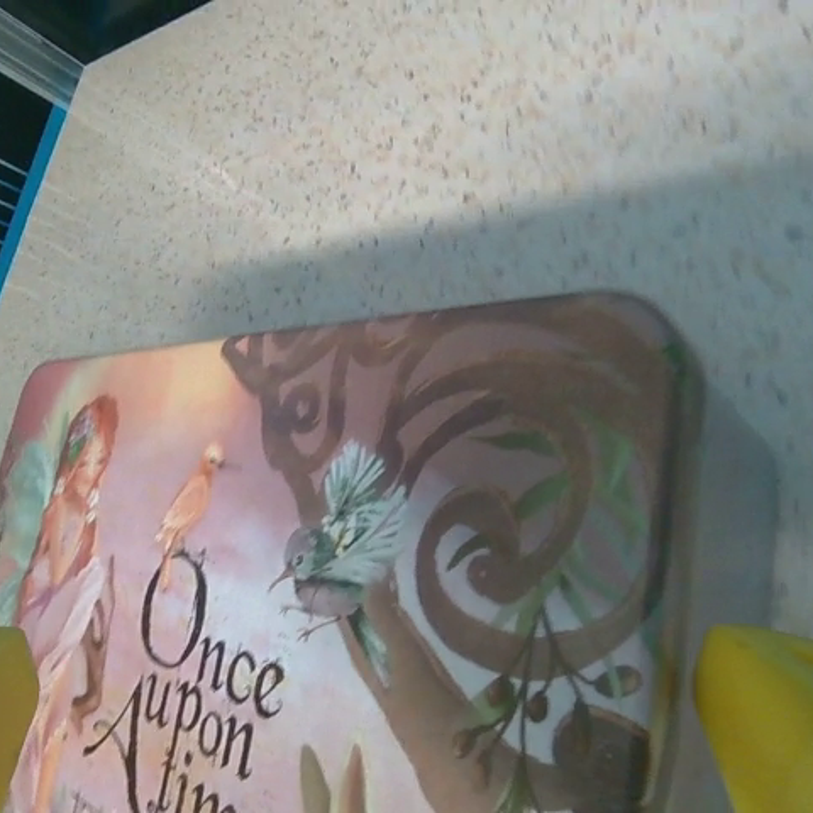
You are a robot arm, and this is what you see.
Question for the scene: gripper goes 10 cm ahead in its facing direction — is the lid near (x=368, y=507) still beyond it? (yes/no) No.
